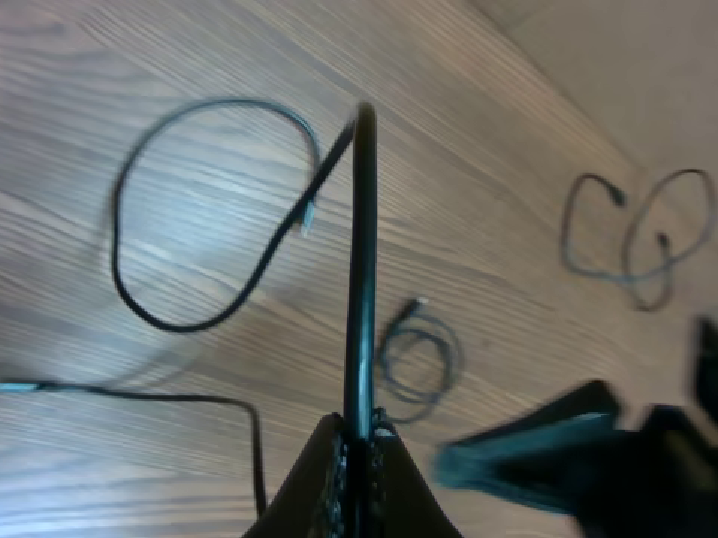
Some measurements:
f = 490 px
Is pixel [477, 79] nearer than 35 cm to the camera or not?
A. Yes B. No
B
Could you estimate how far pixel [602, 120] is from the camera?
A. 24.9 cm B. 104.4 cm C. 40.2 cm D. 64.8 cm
D
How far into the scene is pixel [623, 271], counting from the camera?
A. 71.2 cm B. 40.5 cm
A
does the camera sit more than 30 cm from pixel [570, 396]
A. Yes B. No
B
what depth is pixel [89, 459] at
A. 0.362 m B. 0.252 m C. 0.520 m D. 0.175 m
A
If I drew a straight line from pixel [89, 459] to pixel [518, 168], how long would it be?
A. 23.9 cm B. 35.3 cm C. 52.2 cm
C
